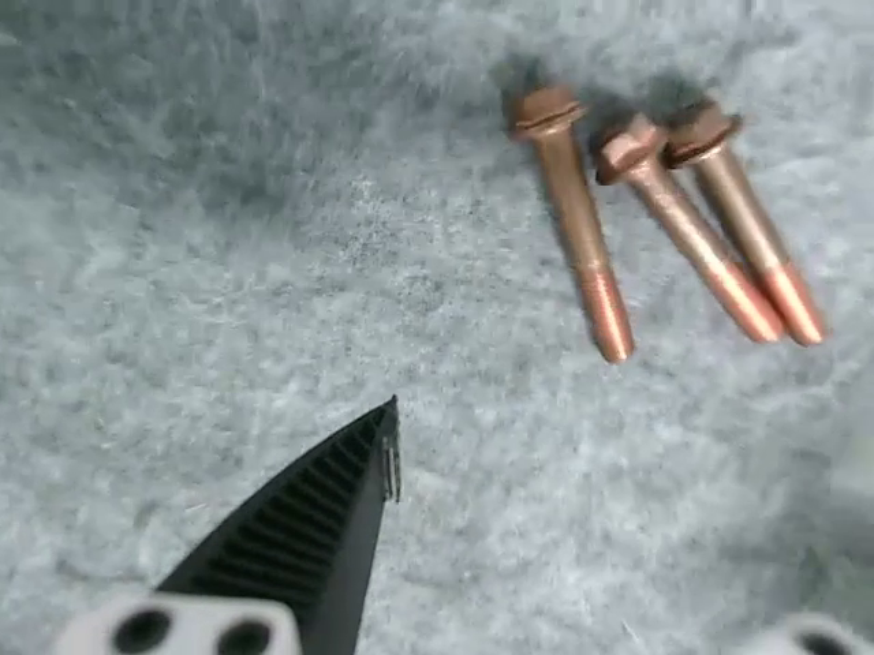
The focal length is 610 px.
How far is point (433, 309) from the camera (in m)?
0.17
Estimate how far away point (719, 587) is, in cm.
19.1
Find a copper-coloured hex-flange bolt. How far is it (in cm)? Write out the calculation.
Position in the image: (548, 112)
Edge pixels: (541, 88), (596, 342)
Size in pixels = sqrt((596 - 541)**2 + (342 - 88)**2) = 260 px
True size ~ 6.9 cm
Distance from the camera = focal length * true size / size in pixels = 610 * 6.9 / 260 = 16.2 cm
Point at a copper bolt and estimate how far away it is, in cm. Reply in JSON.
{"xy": [699, 137], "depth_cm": 15.1}
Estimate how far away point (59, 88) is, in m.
0.15
